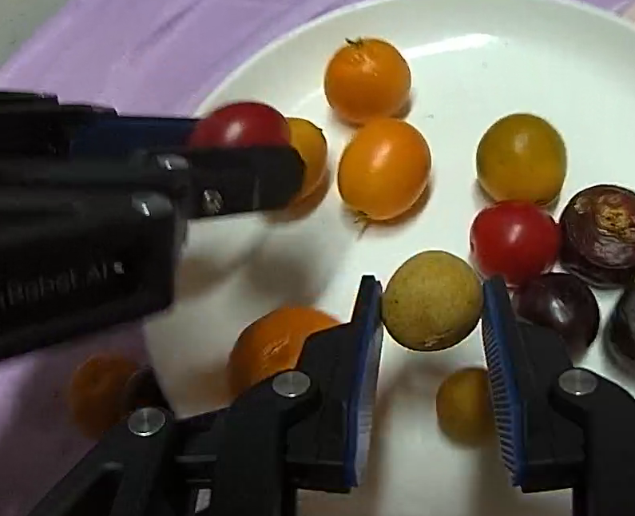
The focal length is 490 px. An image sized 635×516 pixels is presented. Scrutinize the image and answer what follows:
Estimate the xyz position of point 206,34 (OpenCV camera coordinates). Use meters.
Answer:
(-0.087, -0.154, 0.324)

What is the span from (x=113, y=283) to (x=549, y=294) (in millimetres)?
126

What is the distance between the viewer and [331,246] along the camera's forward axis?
20.3 cm

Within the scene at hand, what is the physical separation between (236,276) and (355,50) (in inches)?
4.38

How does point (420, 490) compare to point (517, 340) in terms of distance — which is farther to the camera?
point (420, 490)

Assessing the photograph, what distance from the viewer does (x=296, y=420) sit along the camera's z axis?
7.9 centimetres

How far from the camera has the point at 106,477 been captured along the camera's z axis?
6.6cm

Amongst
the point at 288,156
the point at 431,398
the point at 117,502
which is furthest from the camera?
the point at 431,398

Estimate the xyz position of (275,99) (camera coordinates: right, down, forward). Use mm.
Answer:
(-22, -77, 235)

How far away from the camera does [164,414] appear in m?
0.079

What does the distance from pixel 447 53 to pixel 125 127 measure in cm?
17.2

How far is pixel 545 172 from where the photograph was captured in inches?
6.34

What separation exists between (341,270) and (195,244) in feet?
0.214

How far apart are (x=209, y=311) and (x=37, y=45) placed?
1.323 feet

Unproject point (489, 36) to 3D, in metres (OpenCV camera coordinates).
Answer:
(0.087, -0.114, 0.225)

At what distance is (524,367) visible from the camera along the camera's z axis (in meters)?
0.082

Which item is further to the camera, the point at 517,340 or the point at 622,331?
the point at 622,331

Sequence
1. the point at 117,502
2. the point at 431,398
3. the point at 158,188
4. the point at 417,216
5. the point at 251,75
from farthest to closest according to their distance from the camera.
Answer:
the point at 251,75, the point at 417,216, the point at 431,398, the point at 158,188, the point at 117,502

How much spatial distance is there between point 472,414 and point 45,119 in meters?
0.150

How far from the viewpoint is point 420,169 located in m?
0.182

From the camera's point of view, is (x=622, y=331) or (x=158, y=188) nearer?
(x=158, y=188)

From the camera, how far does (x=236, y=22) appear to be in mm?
325

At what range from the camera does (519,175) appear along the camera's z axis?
6.45 inches
